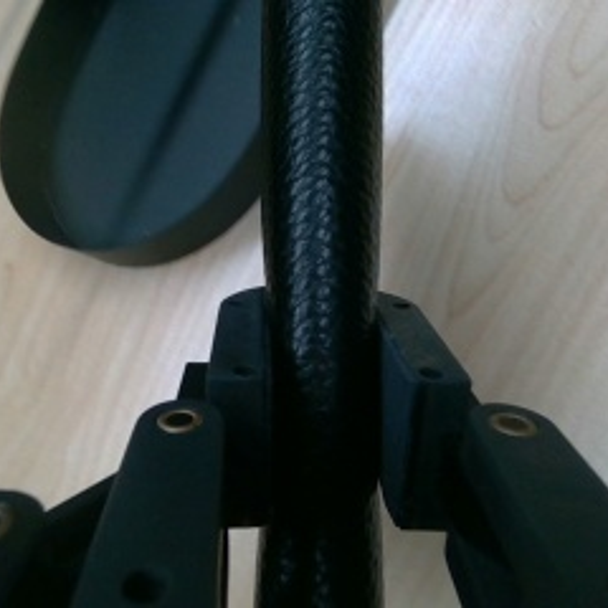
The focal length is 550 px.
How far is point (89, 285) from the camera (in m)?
0.276
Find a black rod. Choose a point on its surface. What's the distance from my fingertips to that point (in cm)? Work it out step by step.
Where the fingertips would meet: at (308, 340), depth: about 11.4 cm
Black rod: at (320, 254), depth: about 9.1 cm
Ahead = object depth - fingertip depth = 9.1 - 11.4 = -2.3 cm
Right of the fingertips: about 0.0 cm
Down from the fingertips: about -1.6 cm
Straight-line distance = sqrt(ahead^2 + right^2 + down^2) = sqrt((-2.3)^2 + 0.0^2 + (-1.6)^2) = 2.8 cm
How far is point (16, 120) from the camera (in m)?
0.283
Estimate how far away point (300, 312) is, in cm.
9.2
